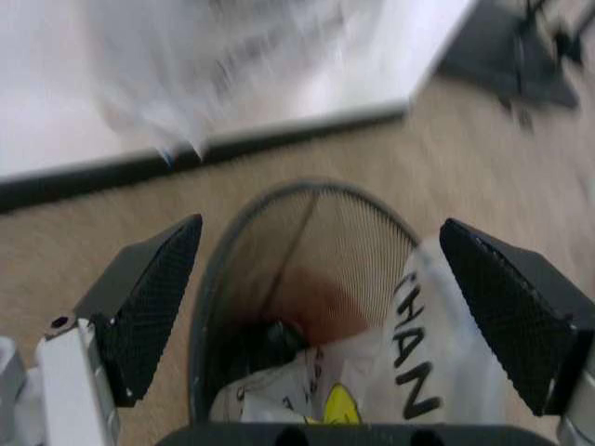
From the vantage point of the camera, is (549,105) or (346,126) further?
(549,105)

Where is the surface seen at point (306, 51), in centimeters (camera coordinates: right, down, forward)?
(1.5, -17.7, 41.1)

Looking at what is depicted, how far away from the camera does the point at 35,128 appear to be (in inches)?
14.08

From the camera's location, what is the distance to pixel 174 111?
299 mm

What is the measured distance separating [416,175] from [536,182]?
479mm

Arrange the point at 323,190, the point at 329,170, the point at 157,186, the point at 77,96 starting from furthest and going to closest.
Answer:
the point at 329,170
the point at 157,186
the point at 77,96
the point at 323,190

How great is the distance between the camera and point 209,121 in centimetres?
33.8

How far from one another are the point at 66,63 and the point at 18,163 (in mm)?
133

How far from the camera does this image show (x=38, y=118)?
13.81 inches

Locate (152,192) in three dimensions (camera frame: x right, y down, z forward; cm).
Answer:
(-23.7, -4.1, 50.0)

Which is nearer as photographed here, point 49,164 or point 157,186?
point 49,164

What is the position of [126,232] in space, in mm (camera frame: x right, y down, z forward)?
(-259, 8, 465)

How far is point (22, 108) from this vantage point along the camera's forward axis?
335mm

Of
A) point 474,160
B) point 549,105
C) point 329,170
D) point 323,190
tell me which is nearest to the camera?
point 323,190

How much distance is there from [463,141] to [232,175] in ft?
2.244

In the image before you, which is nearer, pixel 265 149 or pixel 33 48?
pixel 33 48

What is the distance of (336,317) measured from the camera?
39.9 centimetres

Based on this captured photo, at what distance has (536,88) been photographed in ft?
3.521

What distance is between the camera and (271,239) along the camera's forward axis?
31.8 cm

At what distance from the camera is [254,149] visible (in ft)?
1.920

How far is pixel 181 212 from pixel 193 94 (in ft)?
0.778

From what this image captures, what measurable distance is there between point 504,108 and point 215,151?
40.17 inches

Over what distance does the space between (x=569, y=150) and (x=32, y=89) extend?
1485 millimetres
